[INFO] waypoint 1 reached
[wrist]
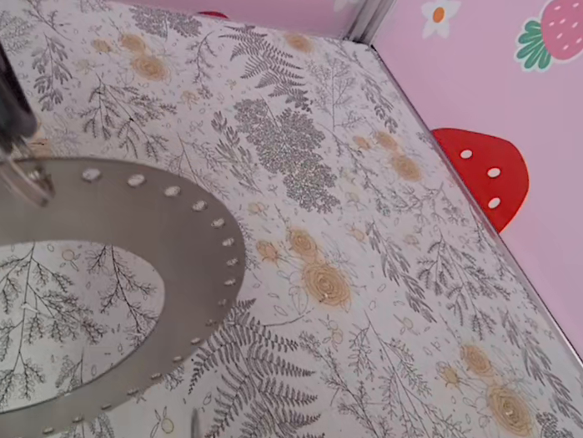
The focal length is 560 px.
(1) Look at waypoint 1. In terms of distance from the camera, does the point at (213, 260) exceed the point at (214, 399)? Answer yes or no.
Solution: No.
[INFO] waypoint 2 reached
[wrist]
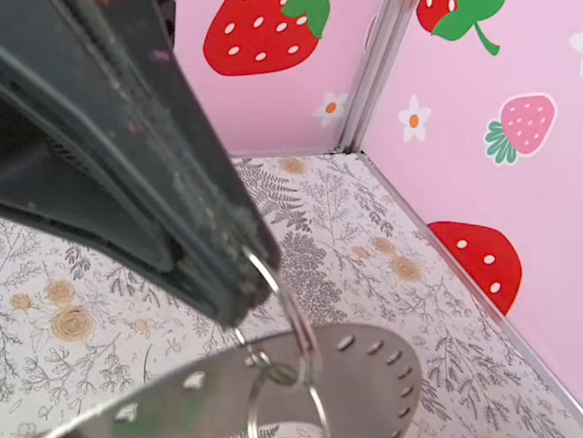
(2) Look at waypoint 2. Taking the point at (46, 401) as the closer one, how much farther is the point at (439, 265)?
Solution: 29.6cm.
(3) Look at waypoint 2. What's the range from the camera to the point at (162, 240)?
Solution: 8.4cm.
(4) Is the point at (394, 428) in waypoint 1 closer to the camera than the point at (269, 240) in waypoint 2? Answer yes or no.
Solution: No.
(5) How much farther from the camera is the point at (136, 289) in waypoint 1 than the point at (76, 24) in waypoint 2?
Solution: 32.4cm.
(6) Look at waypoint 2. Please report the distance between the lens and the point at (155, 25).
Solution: 8.5cm.
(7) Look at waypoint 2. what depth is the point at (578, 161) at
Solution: 64.8cm.
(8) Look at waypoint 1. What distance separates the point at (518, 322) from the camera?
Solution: 57.6cm.
